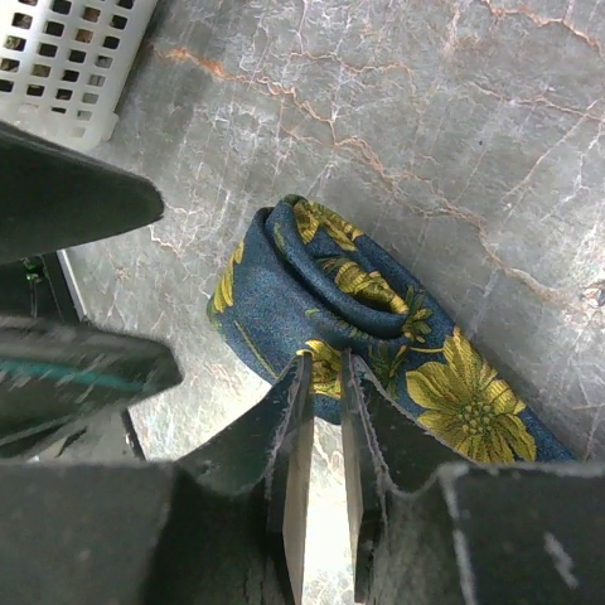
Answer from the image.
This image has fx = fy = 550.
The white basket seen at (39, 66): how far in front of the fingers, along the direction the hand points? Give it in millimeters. Around 156 mm
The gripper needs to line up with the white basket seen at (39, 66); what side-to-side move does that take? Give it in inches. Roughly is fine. Left: 5 in
